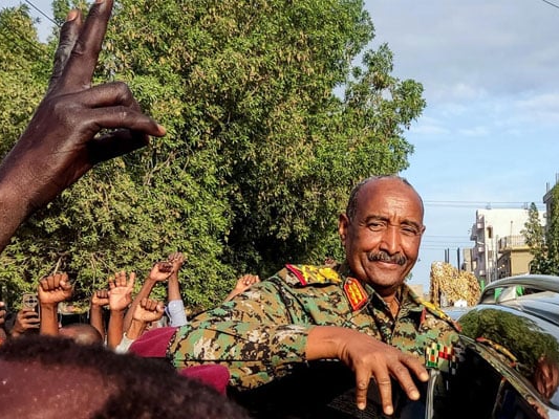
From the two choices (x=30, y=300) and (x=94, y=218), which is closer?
(x=30, y=300)

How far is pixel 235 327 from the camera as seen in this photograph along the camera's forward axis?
2002 mm

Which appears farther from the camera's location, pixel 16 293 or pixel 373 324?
pixel 16 293

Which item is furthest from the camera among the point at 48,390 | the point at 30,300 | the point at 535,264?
the point at 535,264

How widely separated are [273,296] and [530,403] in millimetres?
805

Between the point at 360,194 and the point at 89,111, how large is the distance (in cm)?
149

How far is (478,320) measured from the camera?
8.80ft

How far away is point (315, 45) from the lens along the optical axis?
668 inches

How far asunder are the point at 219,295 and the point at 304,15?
6.65m

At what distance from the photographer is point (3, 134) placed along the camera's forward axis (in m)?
12.9

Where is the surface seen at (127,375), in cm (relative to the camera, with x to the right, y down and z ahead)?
(-11, 12, 53)

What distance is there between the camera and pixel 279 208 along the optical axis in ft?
53.2

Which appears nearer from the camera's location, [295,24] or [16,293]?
[16,293]

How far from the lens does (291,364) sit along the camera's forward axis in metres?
1.86

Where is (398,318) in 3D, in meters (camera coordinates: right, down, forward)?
(0.39, 0.36, 2.48)

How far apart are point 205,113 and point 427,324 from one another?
39.8 feet

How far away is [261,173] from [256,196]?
0.89 m

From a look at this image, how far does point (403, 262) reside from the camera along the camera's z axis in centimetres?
254

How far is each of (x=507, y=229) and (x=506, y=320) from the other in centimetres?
7941

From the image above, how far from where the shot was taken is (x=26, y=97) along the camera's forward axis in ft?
41.5

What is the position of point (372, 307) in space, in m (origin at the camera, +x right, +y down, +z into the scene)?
(0.31, 0.32, 2.50)

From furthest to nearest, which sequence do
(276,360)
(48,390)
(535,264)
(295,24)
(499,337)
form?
(535,264), (295,24), (499,337), (276,360), (48,390)

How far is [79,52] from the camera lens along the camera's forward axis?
136cm
